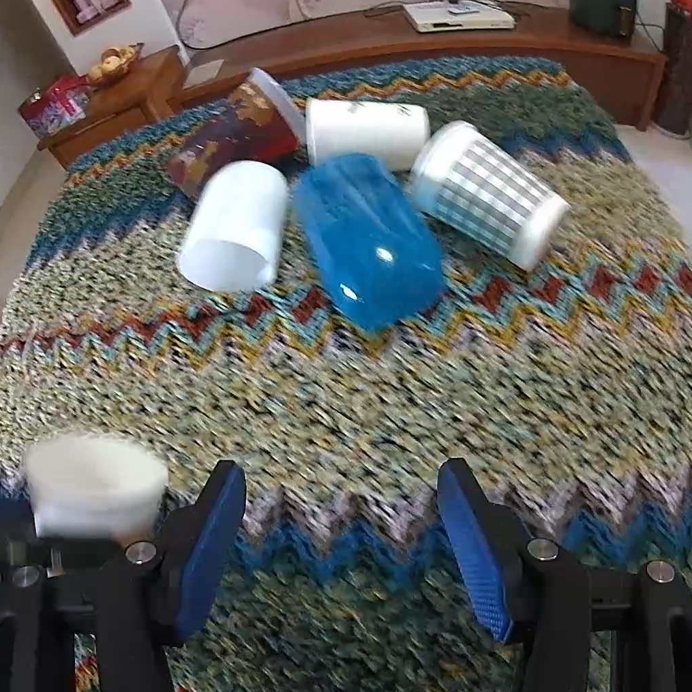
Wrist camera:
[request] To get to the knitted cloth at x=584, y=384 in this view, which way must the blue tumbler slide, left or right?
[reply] right
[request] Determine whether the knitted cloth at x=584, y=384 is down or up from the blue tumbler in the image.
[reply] down
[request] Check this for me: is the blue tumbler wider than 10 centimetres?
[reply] No
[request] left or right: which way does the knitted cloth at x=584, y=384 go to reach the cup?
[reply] left
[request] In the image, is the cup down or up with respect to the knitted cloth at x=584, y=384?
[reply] up
